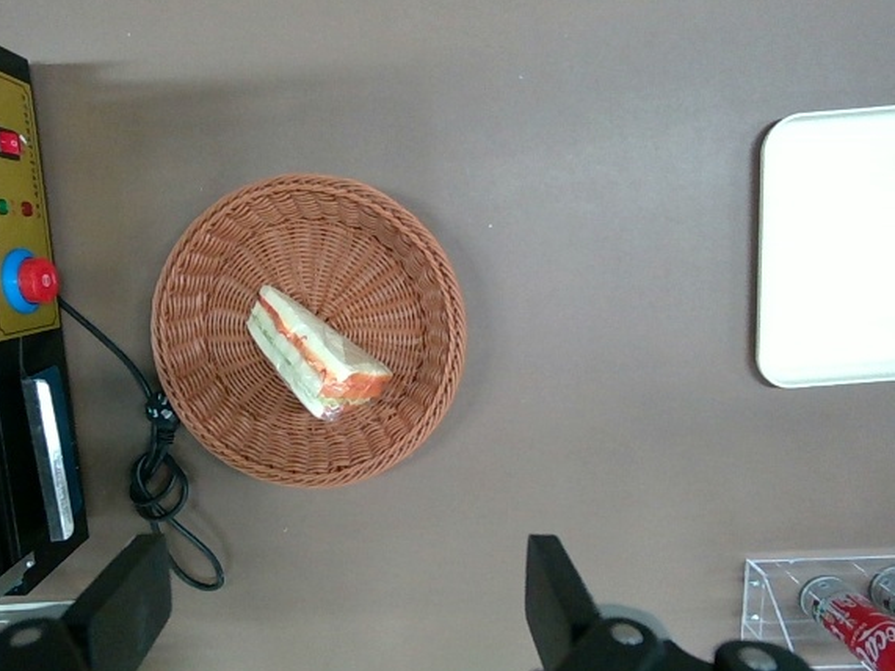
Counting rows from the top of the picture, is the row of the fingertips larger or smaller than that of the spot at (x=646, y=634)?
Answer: smaller
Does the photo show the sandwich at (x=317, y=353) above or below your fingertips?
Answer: above
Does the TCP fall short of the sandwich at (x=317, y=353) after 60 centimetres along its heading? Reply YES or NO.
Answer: NO
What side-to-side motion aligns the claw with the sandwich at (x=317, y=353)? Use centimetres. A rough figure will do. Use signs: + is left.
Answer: +5
